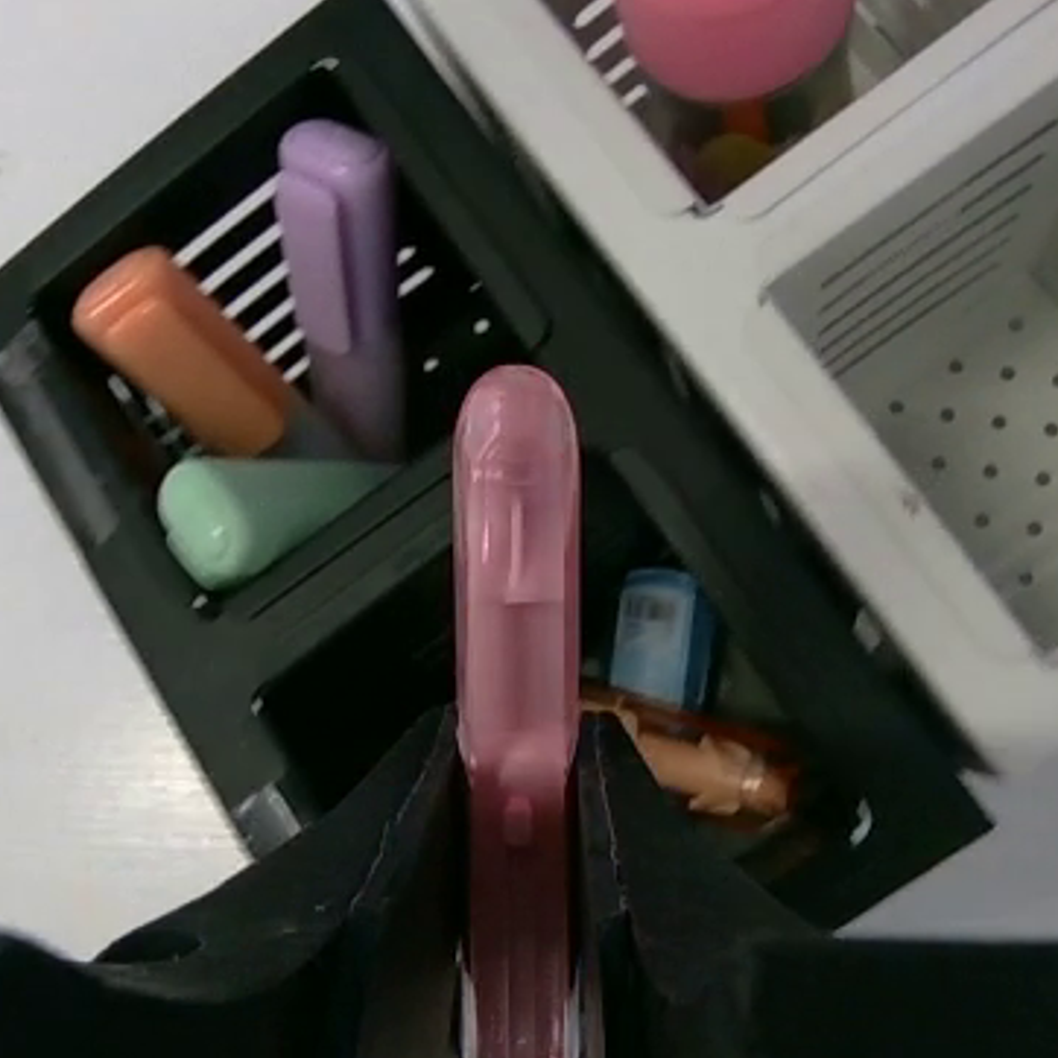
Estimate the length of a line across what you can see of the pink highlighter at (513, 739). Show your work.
Real span ≈ 1.2 cm
Edges: (460, 740), (574, 738)
Apparent span = √((574 - 460)² + (740 - 738)²) = 114 px
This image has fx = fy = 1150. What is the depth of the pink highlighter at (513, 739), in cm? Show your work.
Distance = focal length · real span / apparent span = 1150 · 1.2 / 114 = 12.1 cm
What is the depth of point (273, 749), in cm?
19.8
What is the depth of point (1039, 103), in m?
0.187
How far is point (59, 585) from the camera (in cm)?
36.0
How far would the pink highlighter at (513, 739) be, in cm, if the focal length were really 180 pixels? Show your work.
Distance = focal length · real span / apparent span = 180 · 1.2 / 114 = 1.9 cm
